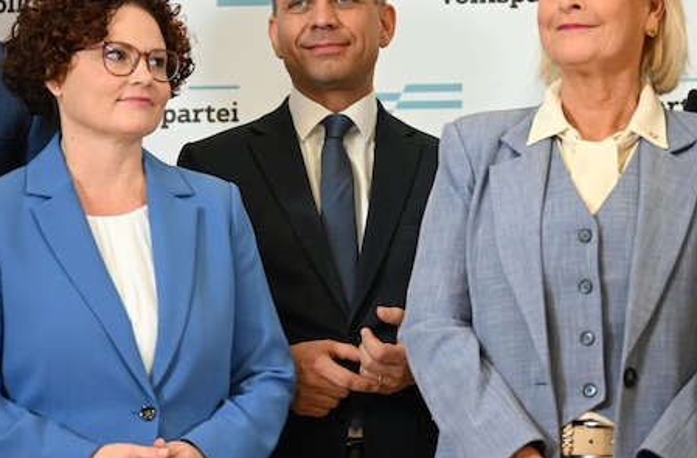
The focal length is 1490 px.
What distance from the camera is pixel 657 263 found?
2.69 meters

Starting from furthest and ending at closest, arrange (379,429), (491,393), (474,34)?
(474,34)
(379,429)
(491,393)

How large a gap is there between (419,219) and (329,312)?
30 centimetres

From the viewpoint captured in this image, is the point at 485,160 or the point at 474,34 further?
the point at 474,34

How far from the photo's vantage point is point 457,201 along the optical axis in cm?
286

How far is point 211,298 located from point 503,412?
1.96 feet

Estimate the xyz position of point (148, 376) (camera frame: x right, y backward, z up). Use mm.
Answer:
(-365, -2718, -269)

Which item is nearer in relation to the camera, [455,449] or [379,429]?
[455,449]

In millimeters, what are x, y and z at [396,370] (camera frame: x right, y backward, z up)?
(103, -3230, -304)

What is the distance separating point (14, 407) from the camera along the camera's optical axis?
2.65 metres

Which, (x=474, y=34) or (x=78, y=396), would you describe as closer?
(x=78, y=396)

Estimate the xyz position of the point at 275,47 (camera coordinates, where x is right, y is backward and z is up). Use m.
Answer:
(-0.18, -3.75, 0.46)

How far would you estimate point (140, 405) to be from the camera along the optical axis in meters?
2.70

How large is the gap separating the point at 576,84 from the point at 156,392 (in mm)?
997

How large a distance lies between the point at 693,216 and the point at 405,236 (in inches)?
32.3

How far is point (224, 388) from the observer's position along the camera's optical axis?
9.33ft

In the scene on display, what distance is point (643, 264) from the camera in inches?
106

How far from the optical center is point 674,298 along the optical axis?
8.88ft

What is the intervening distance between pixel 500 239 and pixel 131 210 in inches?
28.1

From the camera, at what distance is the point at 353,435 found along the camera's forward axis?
334cm

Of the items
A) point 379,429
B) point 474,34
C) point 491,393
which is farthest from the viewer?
point 474,34

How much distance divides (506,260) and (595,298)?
0.17m

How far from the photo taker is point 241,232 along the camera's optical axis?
297cm
